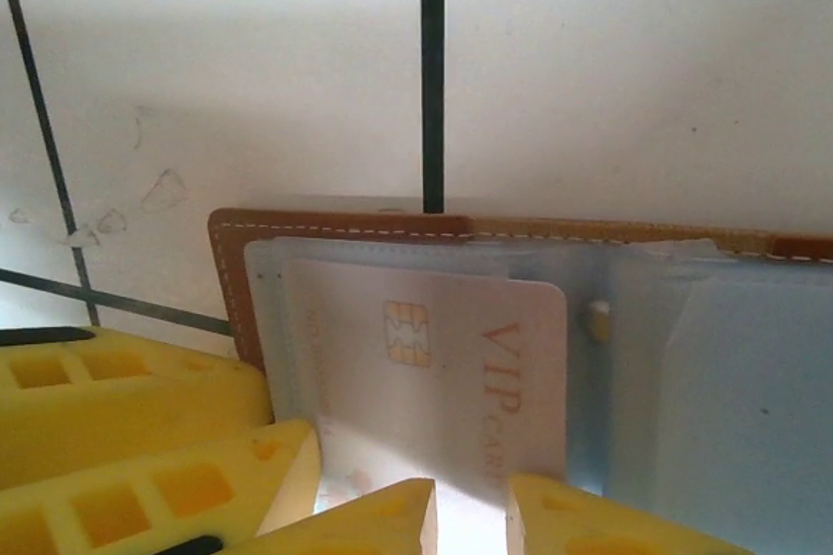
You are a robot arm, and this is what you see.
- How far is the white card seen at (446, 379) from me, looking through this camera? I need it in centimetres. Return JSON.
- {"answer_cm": 9.4}
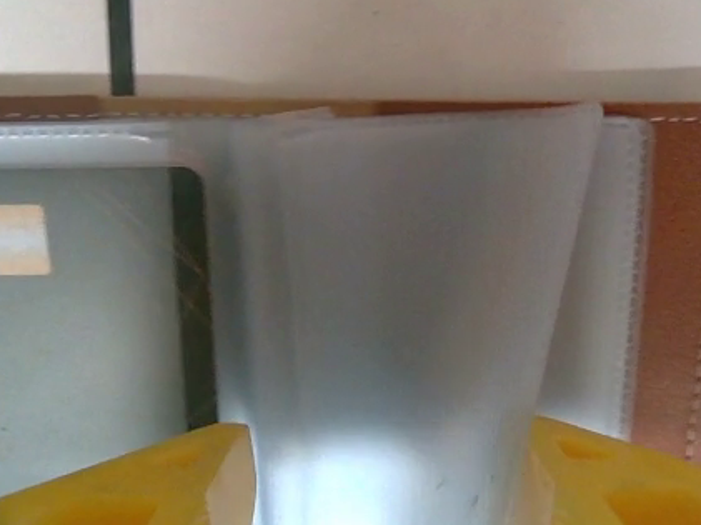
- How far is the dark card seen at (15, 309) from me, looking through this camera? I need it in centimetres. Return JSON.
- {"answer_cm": 10.2}
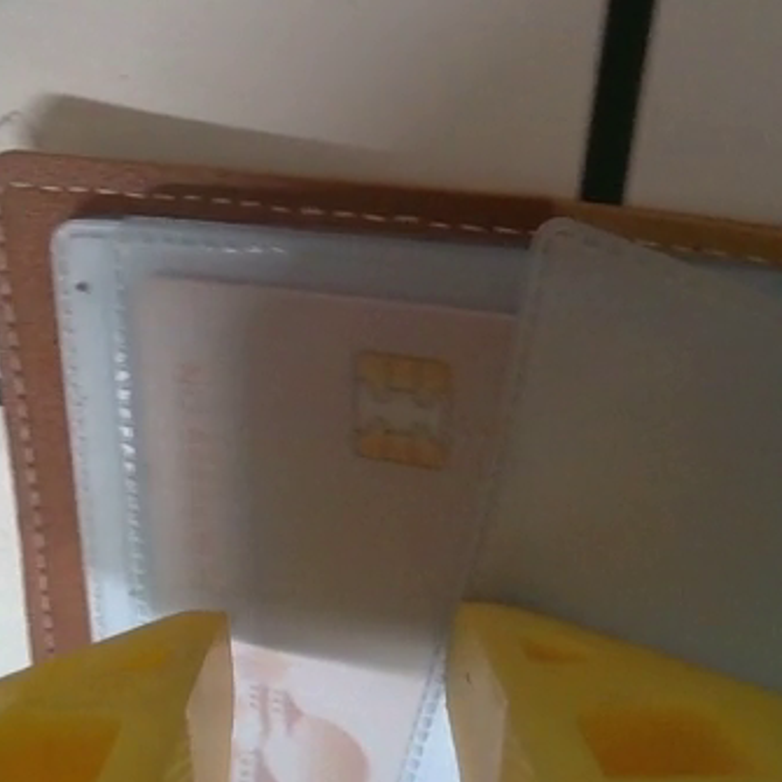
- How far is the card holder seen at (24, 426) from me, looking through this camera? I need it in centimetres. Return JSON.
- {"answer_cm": 10.6}
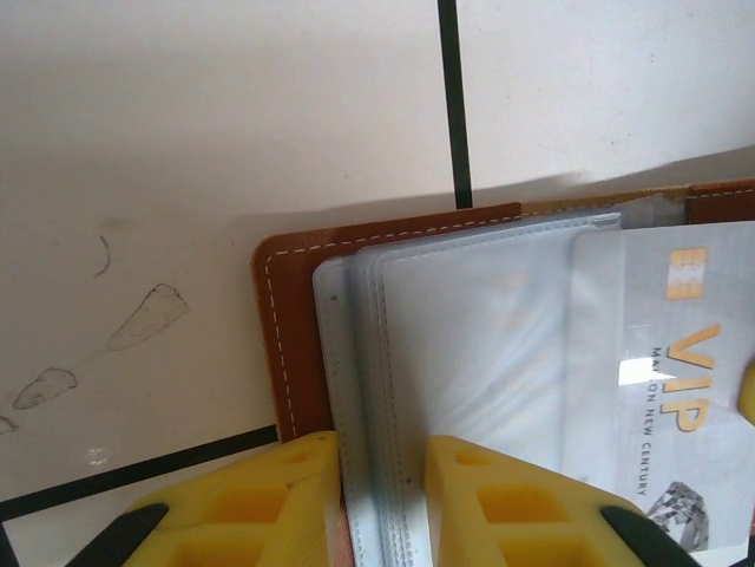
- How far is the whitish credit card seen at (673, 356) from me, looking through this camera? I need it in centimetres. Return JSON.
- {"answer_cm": 10.4}
